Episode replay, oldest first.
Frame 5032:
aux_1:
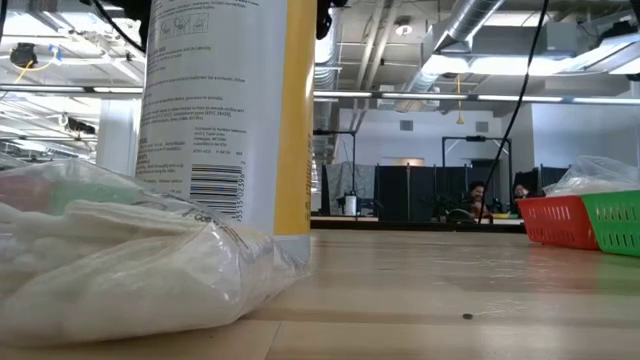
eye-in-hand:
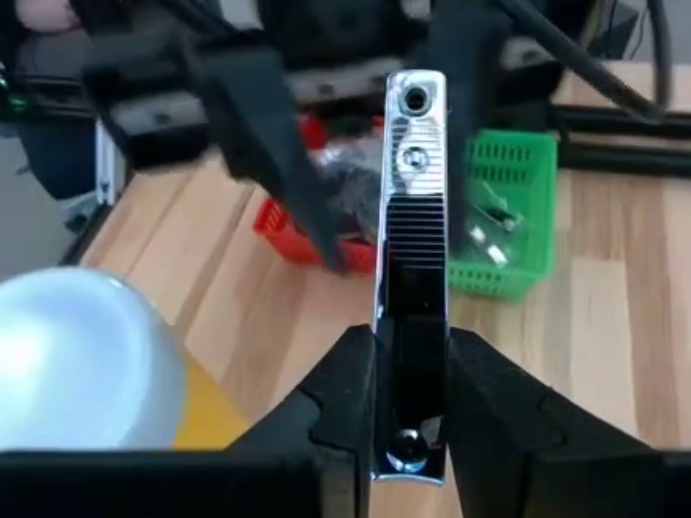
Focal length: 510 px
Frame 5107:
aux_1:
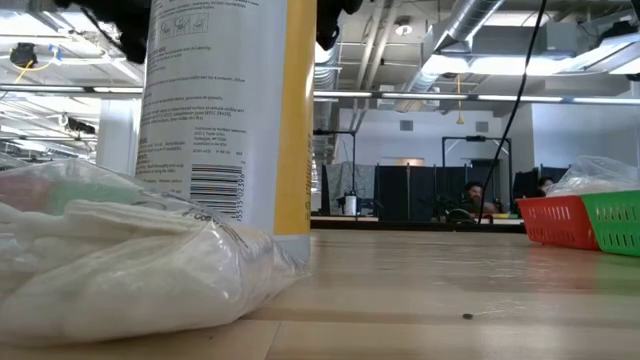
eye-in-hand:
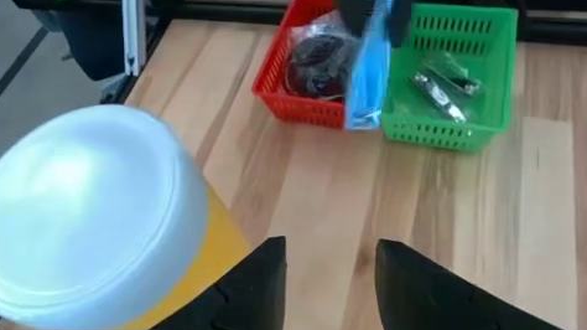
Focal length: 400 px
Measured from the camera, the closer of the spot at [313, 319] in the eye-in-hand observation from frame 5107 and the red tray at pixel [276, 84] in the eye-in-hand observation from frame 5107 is the spot at [313, 319] in the eye-in-hand observation from frame 5107.
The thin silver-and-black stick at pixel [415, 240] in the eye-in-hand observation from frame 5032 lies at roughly 10 cm from the camera.
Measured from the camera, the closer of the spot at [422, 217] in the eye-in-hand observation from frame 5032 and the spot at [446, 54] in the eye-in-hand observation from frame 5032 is the spot at [422, 217] in the eye-in-hand observation from frame 5032.
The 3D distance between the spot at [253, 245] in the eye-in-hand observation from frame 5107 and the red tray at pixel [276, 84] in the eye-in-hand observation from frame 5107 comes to 17 cm.
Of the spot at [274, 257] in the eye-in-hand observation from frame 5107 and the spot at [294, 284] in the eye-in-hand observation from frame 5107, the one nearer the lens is the spot at [274, 257] in the eye-in-hand observation from frame 5107.
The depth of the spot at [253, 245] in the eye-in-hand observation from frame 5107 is 38 cm.
